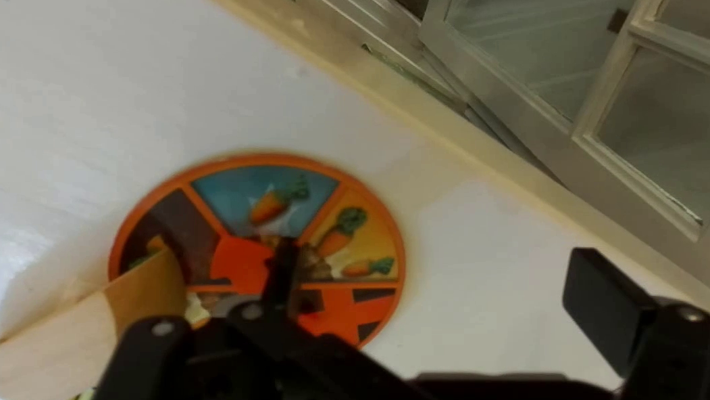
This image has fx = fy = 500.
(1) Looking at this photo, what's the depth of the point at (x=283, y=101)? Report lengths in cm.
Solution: approx. 13.4 centimetres
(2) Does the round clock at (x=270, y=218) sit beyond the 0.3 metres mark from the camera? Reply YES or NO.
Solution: NO
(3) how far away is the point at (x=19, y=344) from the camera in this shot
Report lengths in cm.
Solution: approx. 13.7 centimetres
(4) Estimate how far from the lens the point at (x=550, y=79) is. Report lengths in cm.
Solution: approx. 70.9 centimetres
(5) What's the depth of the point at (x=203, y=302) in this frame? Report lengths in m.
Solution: approx. 0.166 metres
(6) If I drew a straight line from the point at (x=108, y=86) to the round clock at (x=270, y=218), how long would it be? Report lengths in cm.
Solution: approx. 5.8 centimetres
